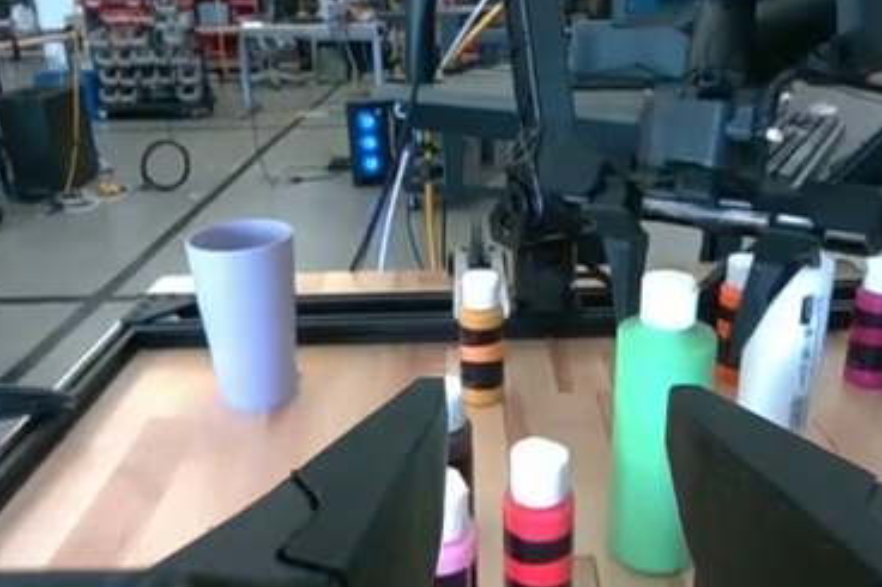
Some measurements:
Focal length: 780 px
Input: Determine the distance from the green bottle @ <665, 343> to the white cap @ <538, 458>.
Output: Best guess: 8.7 centimeters.
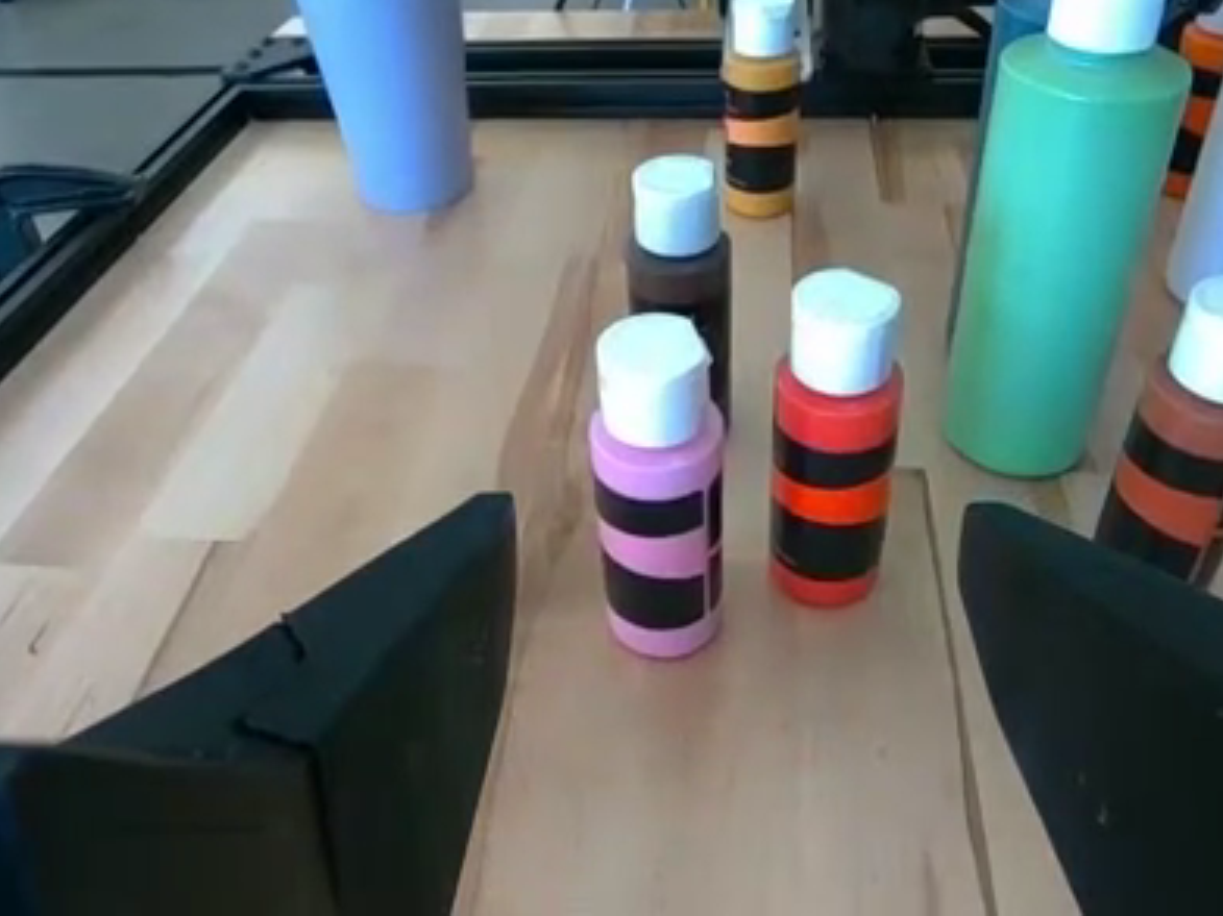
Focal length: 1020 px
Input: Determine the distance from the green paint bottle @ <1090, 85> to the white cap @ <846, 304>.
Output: Best guess: 8.6 centimeters.
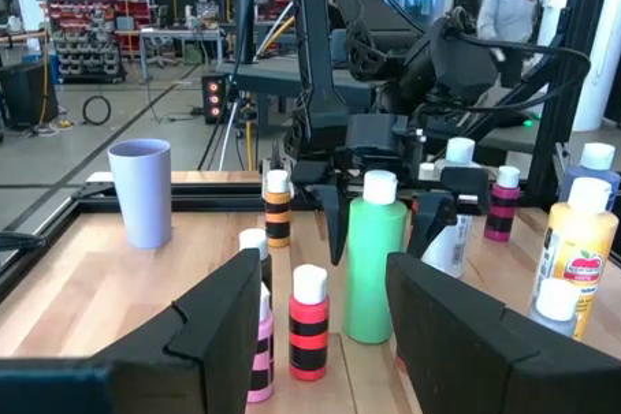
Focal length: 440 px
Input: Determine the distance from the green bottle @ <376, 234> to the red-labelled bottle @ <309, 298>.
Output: Best guess: 8.3 centimeters.
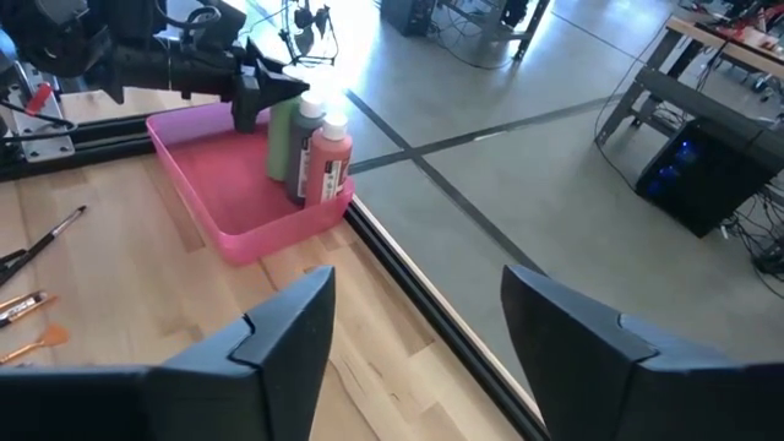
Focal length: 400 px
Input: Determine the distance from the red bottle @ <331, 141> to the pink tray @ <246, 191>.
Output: Best guess: 17.9 centimeters.
